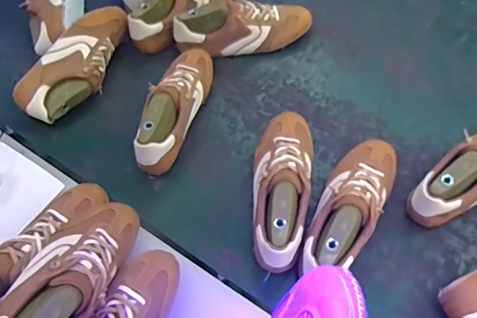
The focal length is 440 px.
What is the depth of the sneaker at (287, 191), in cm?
66.6
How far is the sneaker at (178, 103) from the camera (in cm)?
77.2
